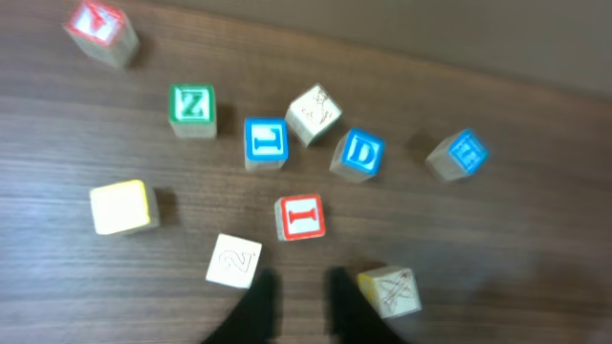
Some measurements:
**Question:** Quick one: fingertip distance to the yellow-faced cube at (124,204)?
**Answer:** Distance from the claw tips to the yellow-faced cube at (124,204) is estimated at 0.154 m.

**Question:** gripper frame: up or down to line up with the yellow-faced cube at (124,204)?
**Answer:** In the gripper's own frame, the vertical direction toward the yellow-faced cube at (124,204) is down.

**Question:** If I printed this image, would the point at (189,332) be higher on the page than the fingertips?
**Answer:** No.

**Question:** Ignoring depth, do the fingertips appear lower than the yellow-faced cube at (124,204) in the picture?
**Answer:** Yes.

